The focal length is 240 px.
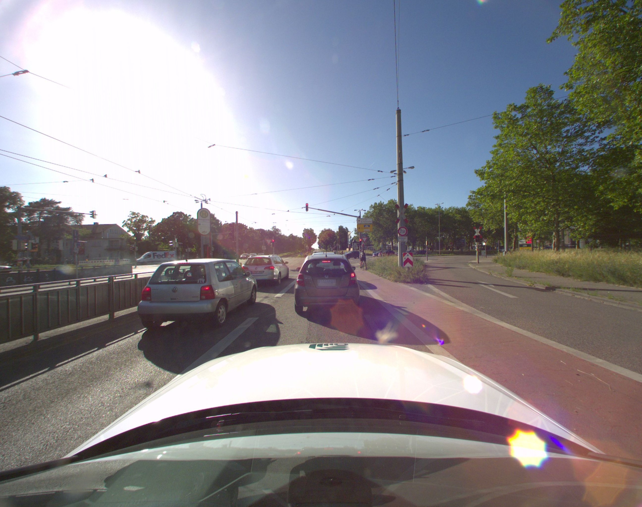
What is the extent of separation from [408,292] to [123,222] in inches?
3008

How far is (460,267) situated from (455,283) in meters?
11.5

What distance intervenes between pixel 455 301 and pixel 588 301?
12.9ft

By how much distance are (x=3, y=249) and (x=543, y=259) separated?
3879 inches

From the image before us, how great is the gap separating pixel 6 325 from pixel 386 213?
76994 mm

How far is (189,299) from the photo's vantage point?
15.8ft

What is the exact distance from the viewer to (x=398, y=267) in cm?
1410

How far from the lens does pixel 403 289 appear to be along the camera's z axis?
977 centimetres

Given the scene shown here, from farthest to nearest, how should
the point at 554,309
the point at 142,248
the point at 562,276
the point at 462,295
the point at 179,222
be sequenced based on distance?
the point at 179,222 > the point at 142,248 > the point at 562,276 > the point at 462,295 > the point at 554,309

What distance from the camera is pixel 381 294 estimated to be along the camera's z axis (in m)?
8.65

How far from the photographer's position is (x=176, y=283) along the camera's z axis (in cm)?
480

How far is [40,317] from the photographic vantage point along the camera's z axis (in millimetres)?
4231

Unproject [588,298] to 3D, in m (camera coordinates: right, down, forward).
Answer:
(8.49, 1.48, 7.75)

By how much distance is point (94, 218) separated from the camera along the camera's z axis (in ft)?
91.2

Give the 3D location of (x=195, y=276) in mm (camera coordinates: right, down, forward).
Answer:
(-3140, 580, 5805)

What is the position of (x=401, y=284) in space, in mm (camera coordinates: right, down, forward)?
(3590, 1521, 11335)

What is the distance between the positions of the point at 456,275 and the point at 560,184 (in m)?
11.8

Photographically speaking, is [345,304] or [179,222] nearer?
[345,304]

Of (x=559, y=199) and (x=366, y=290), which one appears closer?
(x=366, y=290)

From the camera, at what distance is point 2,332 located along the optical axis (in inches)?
146

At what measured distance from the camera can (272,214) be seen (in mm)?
23366

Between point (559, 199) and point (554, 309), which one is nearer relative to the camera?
point (554, 309)

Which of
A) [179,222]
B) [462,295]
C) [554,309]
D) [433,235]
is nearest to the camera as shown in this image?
[554,309]
